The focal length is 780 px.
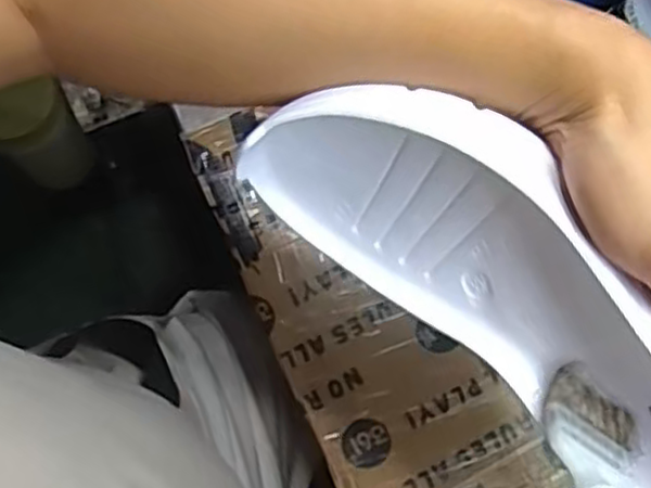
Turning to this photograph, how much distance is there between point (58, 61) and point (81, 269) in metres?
1.00

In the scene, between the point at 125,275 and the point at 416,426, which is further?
the point at 125,275

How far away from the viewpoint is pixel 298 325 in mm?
567

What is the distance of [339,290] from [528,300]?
0.26 m

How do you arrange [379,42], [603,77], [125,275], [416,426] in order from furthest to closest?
[125,275], [416,426], [379,42], [603,77]

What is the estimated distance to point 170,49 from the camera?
0.32 metres

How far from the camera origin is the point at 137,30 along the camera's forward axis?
12.30 inches

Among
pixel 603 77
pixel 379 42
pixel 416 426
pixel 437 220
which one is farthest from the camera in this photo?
pixel 416 426

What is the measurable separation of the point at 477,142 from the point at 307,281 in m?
0.30

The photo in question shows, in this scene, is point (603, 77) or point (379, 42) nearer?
point (603, 77)

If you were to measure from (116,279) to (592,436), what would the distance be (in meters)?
1.08

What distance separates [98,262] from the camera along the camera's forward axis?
4.193ft

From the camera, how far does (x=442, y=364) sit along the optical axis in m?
0.56

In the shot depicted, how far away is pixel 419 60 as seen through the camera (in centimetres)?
30.3

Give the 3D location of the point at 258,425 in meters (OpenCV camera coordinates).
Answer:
(-0.055, 0.149, 0.645)

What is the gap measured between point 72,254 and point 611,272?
110.5 cm

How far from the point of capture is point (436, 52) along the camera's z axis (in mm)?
299

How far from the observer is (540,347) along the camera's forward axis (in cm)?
33.2

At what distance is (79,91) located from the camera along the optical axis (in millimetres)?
651

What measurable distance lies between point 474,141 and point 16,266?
3.661 feet

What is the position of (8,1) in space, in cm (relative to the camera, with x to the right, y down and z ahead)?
(-12.2, -9.3, 30.0)

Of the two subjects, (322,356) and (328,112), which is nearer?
(328,112)

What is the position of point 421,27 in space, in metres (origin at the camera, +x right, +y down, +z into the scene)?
(0.037, -0.082, 0.297)
